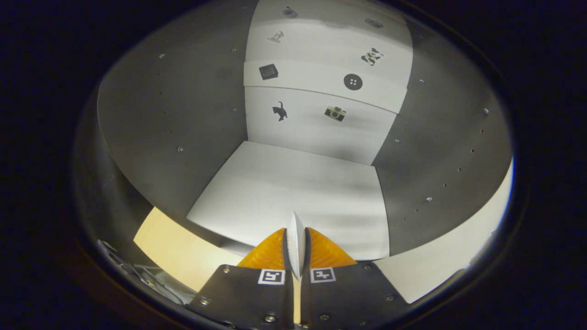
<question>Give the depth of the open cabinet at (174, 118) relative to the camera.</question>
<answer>From the lens, the open cabinet at (174, 118) is about 12.7 cm away.</answer>
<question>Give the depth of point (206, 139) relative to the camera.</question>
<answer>From the lens, point (206, 139) is about 20.5 cm away.</answer>
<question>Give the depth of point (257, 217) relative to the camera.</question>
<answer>From the lens, point (257, 217) is about 19.8 cm away.</answer>
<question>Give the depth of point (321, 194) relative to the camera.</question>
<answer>From the lens, point (321, 194) is about 24.2 cm away.</answer>
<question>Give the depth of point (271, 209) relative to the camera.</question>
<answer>From the lens, point (271, 209) is about 21.1 cm away.</answer>
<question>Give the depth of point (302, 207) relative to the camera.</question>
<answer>From the lens, point (302, 207) is about 22.0 cm away.</answer>
